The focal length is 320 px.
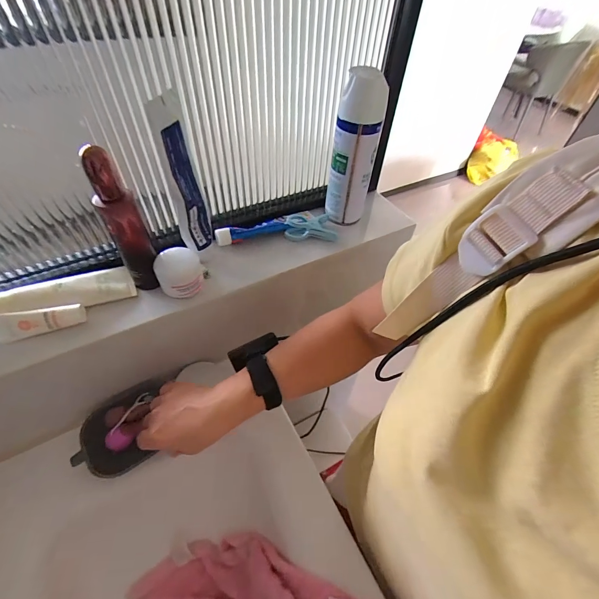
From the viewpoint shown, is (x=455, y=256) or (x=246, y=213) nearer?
(x=455, y=256)

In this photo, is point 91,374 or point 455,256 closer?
point 455,256

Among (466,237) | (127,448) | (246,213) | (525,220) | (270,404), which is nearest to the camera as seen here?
(525,220)

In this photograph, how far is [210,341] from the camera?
507mm

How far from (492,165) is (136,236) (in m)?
2.25

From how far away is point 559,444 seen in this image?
163 mm

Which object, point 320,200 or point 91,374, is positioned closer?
point 91,374

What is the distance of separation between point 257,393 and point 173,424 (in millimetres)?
105

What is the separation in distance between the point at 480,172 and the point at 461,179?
0.491 feet

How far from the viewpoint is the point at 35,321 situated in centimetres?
37.8

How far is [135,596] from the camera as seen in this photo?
1.394ft

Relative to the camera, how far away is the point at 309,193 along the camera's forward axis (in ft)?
1.85

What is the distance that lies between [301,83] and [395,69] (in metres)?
0.17

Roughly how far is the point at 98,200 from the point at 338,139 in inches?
12.34

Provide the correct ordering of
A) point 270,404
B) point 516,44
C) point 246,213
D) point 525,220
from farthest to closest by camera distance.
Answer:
point 516,44 → point 246,213 → point 270,404 → point 525,220

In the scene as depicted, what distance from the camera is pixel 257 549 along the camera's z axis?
424 mm

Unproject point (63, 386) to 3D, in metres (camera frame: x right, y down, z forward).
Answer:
(-0.303, 0.112, 0.416)

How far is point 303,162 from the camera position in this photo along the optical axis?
768mm

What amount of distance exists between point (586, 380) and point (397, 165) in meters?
1.95

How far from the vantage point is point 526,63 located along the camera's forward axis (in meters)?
2.10

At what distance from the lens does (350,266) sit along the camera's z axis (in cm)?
53.7

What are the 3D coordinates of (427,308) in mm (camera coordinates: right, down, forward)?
(98, 7, 248)

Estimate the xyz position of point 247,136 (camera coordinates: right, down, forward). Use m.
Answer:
(-0.094, -0.292, 0.581)
